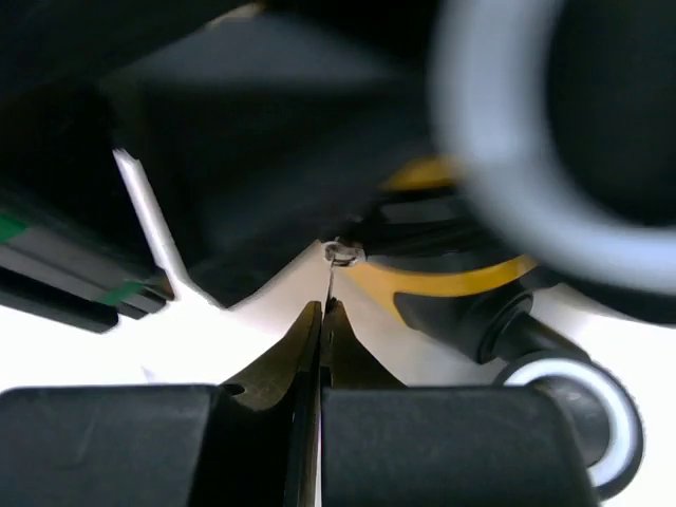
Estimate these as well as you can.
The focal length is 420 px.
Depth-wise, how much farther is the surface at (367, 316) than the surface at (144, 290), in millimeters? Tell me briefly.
By about 173 millimetres.
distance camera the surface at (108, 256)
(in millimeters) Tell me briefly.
Estimated at 64 millimetres.
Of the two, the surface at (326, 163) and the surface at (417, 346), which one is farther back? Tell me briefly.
The surface at (417, 346) lies farther out.
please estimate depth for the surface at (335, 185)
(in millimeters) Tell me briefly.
Its depth is about 74 millimetres.
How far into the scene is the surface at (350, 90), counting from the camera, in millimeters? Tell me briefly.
The camera is 71 millimetres from the surface at (350, 90).
